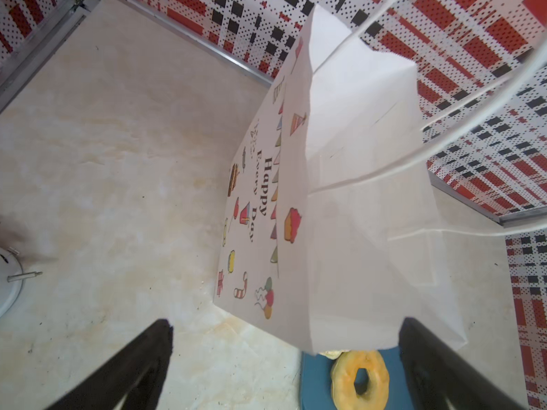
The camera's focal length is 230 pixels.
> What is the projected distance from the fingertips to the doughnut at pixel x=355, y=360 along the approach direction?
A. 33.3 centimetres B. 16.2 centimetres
B
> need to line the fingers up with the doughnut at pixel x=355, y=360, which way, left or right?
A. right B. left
A
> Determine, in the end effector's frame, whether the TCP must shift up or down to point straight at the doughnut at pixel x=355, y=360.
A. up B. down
B
